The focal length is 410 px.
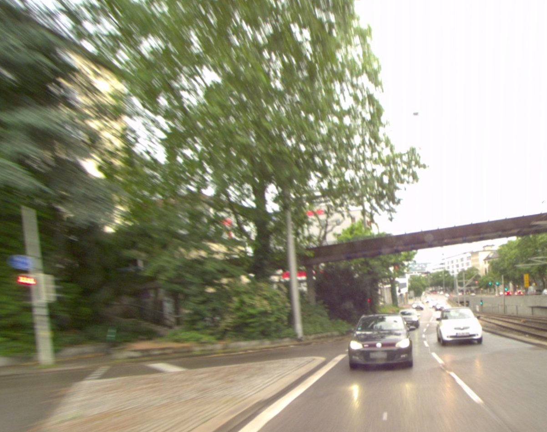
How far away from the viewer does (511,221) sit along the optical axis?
70.5 ft

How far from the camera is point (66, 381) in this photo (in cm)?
1222

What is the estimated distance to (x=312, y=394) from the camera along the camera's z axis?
25.5 ft

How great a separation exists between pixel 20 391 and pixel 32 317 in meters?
6.49

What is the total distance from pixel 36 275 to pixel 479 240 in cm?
2063

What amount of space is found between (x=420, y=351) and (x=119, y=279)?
48.2 feet

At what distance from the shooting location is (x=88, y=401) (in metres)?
8.08

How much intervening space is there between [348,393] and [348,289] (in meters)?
22.5

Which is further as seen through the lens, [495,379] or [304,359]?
[304,359]

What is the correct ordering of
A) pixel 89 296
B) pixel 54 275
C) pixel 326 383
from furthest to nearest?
pixel 89 296 > pixel 54 275 > pixel 326 383

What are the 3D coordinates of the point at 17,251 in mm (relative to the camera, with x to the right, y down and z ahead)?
(-8485, 1473, 17279)

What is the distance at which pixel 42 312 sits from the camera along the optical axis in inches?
690

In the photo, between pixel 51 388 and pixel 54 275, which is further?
pixel 54 275

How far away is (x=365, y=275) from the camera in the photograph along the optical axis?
34.4 m

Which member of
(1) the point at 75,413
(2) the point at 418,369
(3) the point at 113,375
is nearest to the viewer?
(1) the point at 75,413

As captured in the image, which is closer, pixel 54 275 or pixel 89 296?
pixel 54 275

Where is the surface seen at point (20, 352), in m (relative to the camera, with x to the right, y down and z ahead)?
(-8.37, 4.83, 16.28)

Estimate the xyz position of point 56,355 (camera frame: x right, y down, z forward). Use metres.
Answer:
(-7.86, 5.39, 17.48)

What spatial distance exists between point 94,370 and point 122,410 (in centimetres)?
831

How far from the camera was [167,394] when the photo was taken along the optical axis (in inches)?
320

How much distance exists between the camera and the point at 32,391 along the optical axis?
10.7 metres

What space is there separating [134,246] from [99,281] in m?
12.4

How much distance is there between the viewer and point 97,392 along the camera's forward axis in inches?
354
